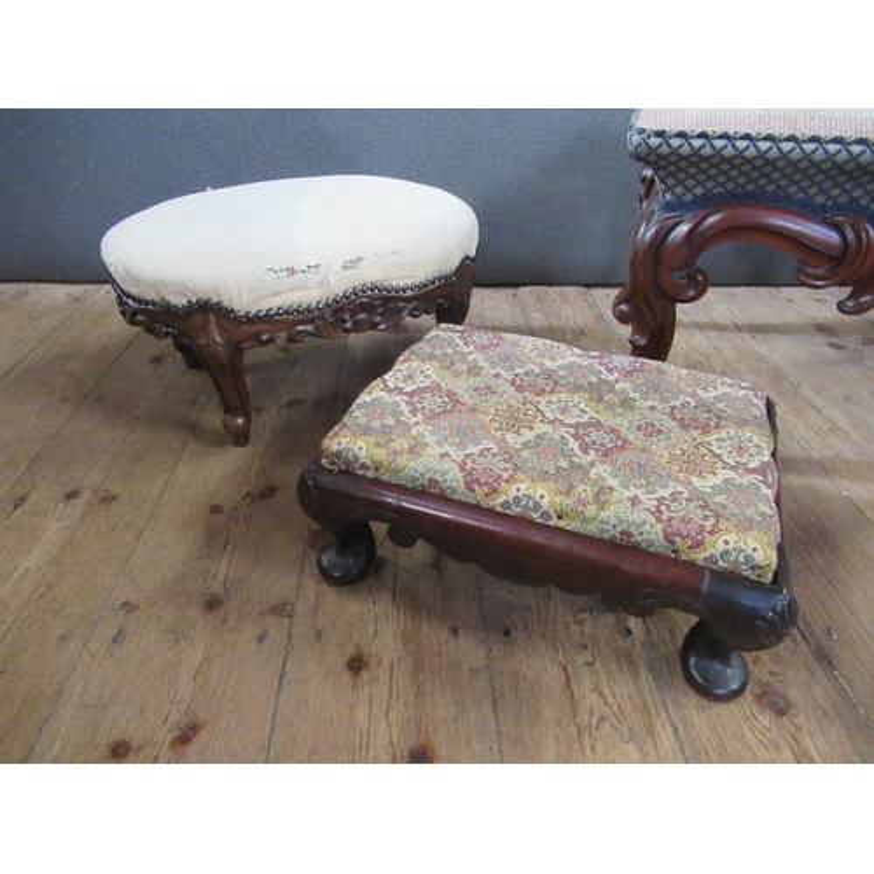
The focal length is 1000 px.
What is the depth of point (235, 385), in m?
1.007
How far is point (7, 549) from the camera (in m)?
0.915
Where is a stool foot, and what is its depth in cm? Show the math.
Position in the image: (714, 665)
Edge pixels: (689, 631), (736, 696)
Apparent size = √((736 - 689)² + (696 - 631)²) = 80 px
Real size ≈ 6.1 cm
Depth = focal length × real size / apparent size = 1000 × 6.1 / 80 = 76.2 cm
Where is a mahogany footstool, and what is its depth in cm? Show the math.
Position in the image: (568, 483)
Edge pixels: (341, 420), (778, 542)
Apparent size = √((778 - 341)² + (542 - 420)²) = 454 px
Real size ≈ 33.6 cm
Depth = focal length × real size / apparent size = 1000 × 33.6 / 454 = 74.0 cm
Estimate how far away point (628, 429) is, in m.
0.766
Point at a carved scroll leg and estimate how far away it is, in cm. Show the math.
Position in the image: (224, 371)
Edge pixels: (203, 313), (247, 444)
Apparent size = √((247 - 203)² + (444 - 313)²) = 138 px
Real size ≈ 13.6 cm
Depth = focal length × real size / apparent size = 1000 × 13.6 / 138 = 98.6 cm
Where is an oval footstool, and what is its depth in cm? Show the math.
Position in the image: (291, 268)
Edge pixels: (116, 292), (476, 240)
Apparent size = √((476 - 116)² + (292 - 240)²) = 364 px
Real size ≈ 35.6 cm
Depth = focal length × real size / apparent size = 1000 × 35.6 / 364 = 97.8 cm
